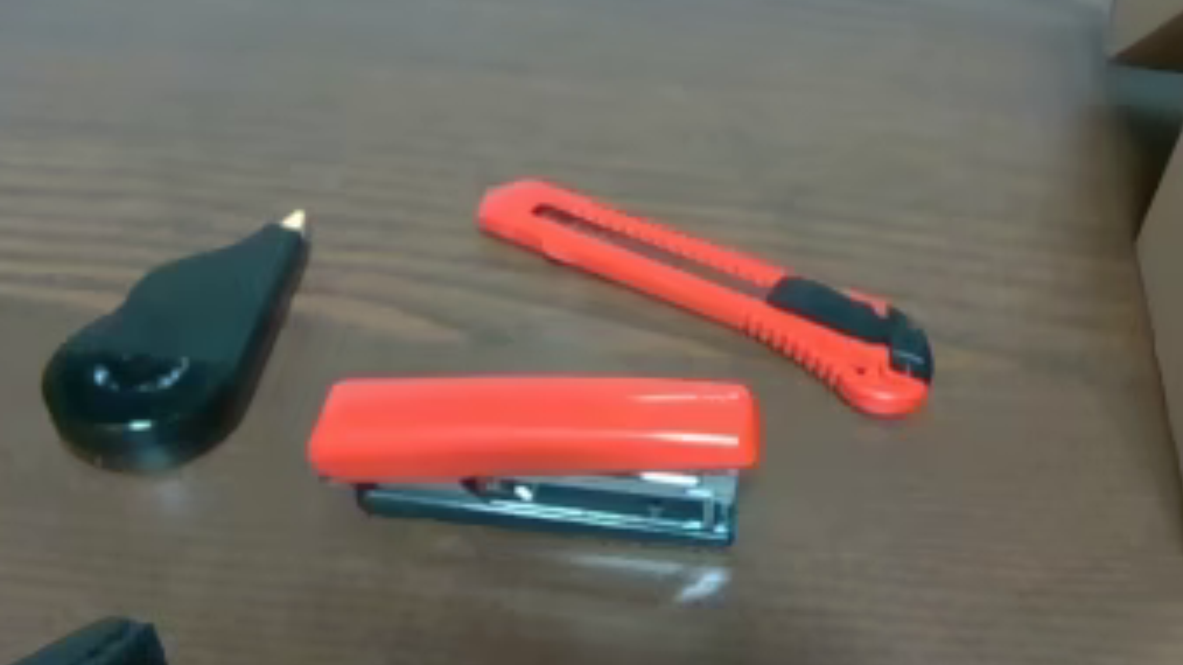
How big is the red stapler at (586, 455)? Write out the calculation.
Physical span ≈ 10.0 cm
Edge pixels: (309, 438), (746, 465)
Span in pixels = √((746 - 309)² + (465 - 438)²) = 438 px
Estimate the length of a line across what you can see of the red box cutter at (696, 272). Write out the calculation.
Physical span ≈ 14.5 cm
Edge pixels: (507, 182), (927, 382)
Span in pixels = √((927 - 507)² + (382 - 182)²) = 465 px
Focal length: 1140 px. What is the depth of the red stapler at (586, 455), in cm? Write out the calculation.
Depth = focal length · physical span / span in pixels = 1140 · 10.0 / 438 = 26.0 cm
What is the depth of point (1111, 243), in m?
0.379
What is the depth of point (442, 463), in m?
0.259
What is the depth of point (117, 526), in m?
0.270
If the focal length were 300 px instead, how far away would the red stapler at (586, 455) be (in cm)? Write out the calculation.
Depth = focal length · physical span / span in pixels = 300 · 10.0 / 438 = 6.8 cm
